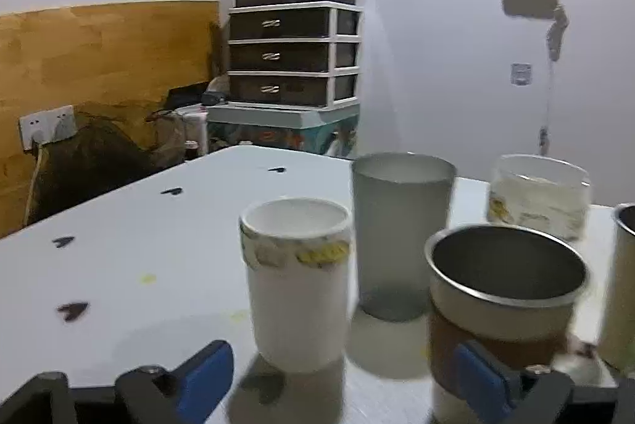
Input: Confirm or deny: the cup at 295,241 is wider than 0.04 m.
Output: Yes
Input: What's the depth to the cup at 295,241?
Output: 0.239 m
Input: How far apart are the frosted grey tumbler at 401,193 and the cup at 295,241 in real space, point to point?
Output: 0.088 m
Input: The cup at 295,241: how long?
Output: 0.113 m
